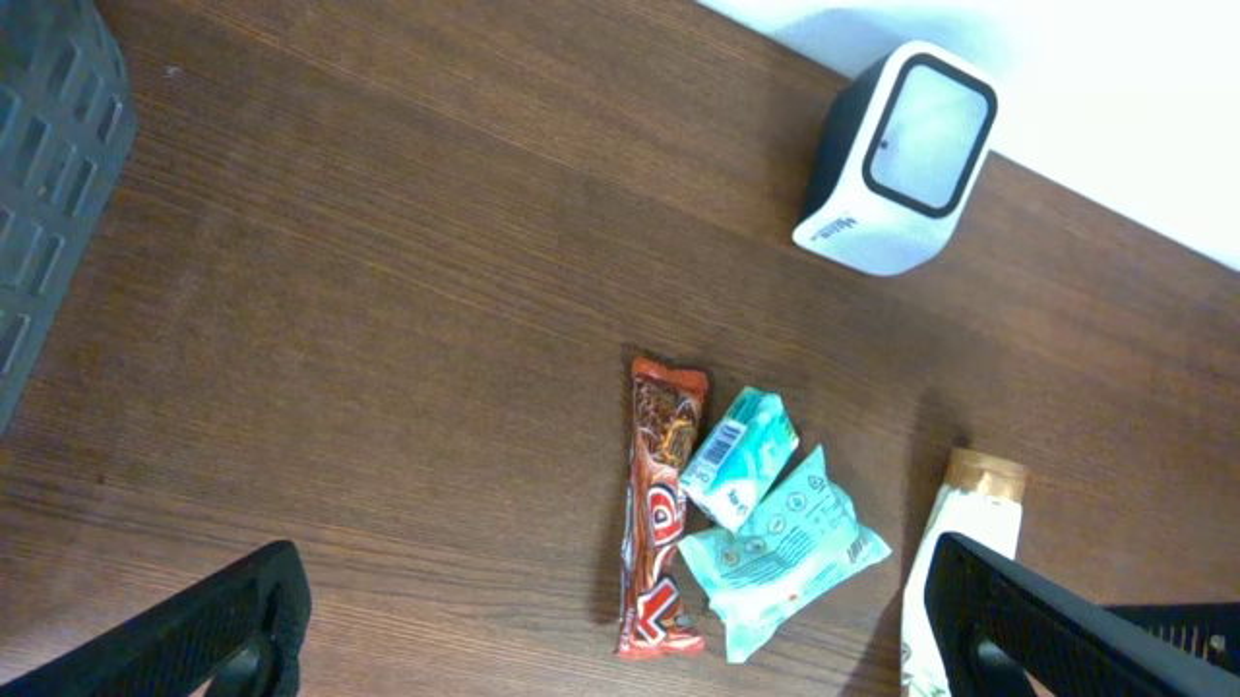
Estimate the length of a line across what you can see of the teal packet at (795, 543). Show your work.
Real span ≈ 10.9 cm
Edge pixels: (711, 602), (852, 505)
Span in the image = √((852 − 711)² + (602 − 505)²) = 171 px
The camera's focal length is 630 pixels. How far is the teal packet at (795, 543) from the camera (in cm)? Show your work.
Distance = focal length × real span / span in the image = 630 × 10.9 / 171 = 40.2 cm
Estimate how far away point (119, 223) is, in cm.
32.4
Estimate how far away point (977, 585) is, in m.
0.083
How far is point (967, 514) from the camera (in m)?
0.437
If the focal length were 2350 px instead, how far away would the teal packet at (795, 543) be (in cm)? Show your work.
Distance = focal length × real span / span in the image = 2350 × 10.9 / 171 = 149.8 cm
